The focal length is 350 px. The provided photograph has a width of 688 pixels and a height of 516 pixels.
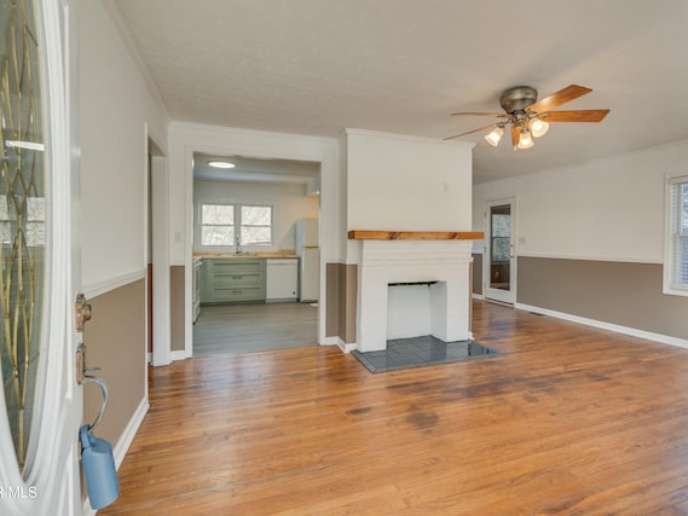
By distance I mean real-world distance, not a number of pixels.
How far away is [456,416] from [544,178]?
4.72 m

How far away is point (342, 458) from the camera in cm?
198

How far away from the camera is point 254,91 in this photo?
9.28 feet

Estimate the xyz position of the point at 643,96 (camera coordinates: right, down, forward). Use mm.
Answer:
(2417, -1305, 2739)

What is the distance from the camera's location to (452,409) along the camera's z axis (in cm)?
253

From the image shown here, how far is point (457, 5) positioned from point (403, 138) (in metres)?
2.19

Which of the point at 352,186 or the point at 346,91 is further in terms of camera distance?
the point at 352,186

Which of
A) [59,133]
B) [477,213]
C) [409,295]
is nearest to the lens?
[59,133]

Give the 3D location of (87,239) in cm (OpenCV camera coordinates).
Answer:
(-113, -8, 162)

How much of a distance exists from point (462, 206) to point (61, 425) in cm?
414

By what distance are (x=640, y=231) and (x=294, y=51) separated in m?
4.71

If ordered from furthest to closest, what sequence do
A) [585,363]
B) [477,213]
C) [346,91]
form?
[477,213] > [585,363] > [346,91]

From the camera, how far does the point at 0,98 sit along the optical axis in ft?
1.98

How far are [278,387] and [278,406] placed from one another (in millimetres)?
349

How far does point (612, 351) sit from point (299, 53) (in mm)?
4296

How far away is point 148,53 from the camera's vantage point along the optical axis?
2314 millimetres

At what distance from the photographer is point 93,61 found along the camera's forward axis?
1.69 metres

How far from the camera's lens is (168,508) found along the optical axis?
1.63 metres

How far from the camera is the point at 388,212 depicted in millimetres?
3972

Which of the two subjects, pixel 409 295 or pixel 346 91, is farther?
pixel 409 295

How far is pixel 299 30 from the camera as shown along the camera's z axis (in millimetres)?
2030

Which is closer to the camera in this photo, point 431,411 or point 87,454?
point 87,454

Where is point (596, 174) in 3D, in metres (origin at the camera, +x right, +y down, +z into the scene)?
(3.59, -1.18, 4.86)
